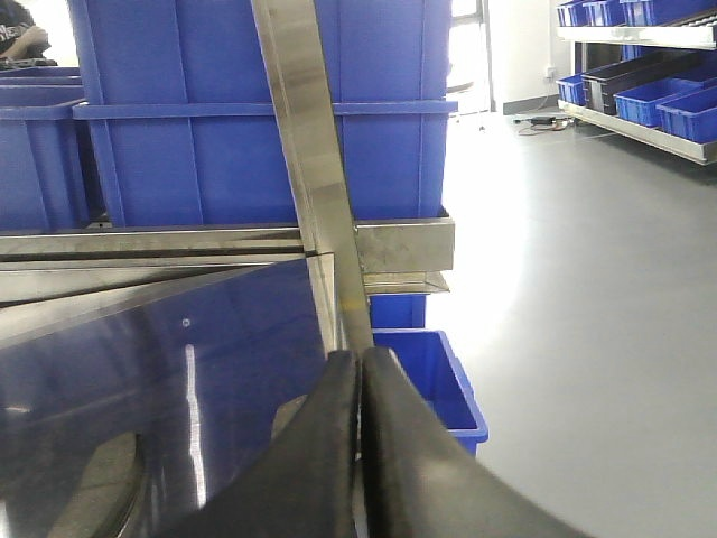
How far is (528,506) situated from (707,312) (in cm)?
210.0

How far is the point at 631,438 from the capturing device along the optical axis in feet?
4.543

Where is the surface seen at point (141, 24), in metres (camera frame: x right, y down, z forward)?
(-0.249, -0.265, 0.642)

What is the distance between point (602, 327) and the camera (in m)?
1.841

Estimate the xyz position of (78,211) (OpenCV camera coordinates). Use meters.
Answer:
(-0.368, -0.057, 0.735)

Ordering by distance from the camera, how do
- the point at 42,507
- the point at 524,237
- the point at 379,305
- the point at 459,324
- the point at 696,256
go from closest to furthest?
the point at 42,507 < the point at 379,305 < the point at 459,324 < the point at 696,256 < the point at 524,237

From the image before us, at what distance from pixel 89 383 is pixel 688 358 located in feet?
5.505

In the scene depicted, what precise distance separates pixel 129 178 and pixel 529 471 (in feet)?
3.700

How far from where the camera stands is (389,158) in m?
0.718

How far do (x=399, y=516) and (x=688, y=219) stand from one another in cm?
285.2

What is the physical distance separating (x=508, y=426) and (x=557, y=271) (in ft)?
3.060

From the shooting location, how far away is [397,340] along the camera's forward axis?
1.257 m

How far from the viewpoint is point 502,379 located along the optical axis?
1.670 meters

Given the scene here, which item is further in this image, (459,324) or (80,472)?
(459,324)

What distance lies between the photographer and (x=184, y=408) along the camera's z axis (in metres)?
0.413

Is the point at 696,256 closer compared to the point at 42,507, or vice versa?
the point at 42,507

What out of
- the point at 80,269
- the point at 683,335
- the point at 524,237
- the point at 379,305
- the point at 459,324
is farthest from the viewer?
the point at 524,237

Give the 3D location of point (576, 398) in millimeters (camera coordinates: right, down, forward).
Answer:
(605, 400, 1550)

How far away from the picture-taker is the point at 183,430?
389mm

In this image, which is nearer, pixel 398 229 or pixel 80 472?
pixel 80 472

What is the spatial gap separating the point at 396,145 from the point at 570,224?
2150 millimetres

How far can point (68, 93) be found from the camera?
83.9 centimetres

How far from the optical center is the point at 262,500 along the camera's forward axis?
0.065 meters
